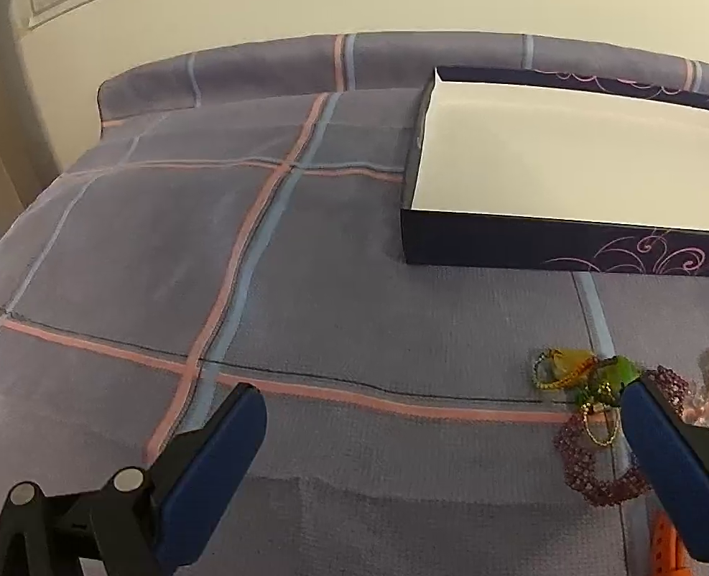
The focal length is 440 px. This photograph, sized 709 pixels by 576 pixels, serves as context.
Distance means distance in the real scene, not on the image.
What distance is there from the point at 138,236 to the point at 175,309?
7.4 cm

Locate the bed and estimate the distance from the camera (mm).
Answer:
(223, 299), 204 mm

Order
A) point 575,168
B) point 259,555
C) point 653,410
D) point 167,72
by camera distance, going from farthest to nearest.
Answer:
point 167,72, point 575,168, point 259,555, point 653,410

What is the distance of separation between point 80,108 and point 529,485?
0.646 m

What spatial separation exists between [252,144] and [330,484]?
0.800ft

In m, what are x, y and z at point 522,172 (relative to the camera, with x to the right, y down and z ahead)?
(0.099, -0.069, 0.242)

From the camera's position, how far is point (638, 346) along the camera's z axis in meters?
0.156

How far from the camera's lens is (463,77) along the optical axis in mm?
303

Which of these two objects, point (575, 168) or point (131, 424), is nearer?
point (131, 424)

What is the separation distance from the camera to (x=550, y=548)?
111 millimetres

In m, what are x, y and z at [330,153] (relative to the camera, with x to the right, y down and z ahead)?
(-0.018, -0.089, 0.286)

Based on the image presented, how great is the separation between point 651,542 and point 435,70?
322 mm

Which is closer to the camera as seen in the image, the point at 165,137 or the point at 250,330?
the point at 250,330

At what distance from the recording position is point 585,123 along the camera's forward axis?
276mm

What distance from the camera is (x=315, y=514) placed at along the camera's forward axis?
132mm

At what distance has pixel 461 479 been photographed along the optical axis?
5.27 inches

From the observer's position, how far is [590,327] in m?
0.167

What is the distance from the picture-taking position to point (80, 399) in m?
0.172
